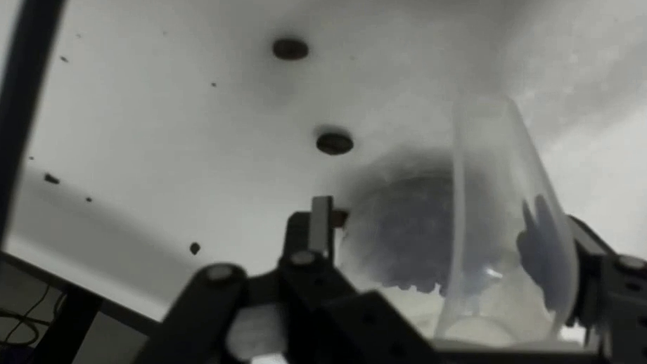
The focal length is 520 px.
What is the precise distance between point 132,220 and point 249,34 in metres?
0.103

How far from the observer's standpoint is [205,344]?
0.305 ft

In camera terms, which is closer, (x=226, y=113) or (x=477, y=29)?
(x=477, y=29)

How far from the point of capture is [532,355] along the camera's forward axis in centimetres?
9.5

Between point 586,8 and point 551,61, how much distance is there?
0.019m

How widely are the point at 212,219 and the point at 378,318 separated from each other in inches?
5.48

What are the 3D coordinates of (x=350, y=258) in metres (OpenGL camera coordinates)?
(0.011, -0.030, -0.205)

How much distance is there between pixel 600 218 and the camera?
0.680 ft

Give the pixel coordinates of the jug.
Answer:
(507, 196)

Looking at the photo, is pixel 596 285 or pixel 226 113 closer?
pixel 596 285

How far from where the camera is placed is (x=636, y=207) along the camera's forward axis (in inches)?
7.99

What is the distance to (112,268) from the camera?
216 millimetres

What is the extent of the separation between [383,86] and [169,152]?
87 mm

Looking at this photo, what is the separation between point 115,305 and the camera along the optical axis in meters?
1.402

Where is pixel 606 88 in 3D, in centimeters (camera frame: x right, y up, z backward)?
(9.5, 3.2, -17.2)

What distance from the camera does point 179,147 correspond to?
198 millimetres

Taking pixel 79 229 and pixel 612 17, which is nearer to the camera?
pixel 612 17

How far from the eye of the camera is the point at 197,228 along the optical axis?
0.225 meters
